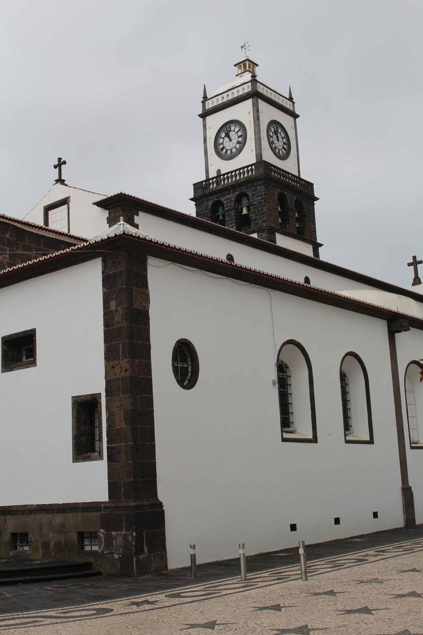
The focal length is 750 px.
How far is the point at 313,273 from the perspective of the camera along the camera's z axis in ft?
83.3

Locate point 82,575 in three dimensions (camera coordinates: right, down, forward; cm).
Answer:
(-197, 393, 1147)

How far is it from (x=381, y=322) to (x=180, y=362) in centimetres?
835

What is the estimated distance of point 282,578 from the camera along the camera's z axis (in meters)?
10.5

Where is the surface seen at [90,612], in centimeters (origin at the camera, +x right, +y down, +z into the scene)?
(-137, 334, 852)

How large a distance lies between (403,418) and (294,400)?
15.9 feet

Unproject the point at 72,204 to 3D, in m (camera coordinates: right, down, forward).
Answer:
(-4.15, -3.36, 22.34)

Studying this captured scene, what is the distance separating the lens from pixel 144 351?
12.4 meters

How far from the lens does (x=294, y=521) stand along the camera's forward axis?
594 inches

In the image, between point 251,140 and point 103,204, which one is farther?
point 251,140

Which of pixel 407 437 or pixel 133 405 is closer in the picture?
pixel 133 405

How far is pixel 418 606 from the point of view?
7797mm

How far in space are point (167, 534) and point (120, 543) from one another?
855 millimetres

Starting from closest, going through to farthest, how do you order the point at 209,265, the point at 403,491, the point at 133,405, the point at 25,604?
the point at 25,604 < the point at 133,405 < the point at 209,265 < the point at 403,491

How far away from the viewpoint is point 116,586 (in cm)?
1038

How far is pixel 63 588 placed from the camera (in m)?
10.4

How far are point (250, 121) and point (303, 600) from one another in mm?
25620

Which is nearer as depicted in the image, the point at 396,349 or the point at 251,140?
the point at 396,349

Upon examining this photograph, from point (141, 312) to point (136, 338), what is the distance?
460 mm

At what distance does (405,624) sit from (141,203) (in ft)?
45.6

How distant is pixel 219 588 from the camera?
388 inches

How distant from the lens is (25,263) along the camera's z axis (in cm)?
1423

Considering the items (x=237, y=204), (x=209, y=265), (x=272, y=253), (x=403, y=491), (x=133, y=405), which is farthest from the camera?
(x=237, y=204)
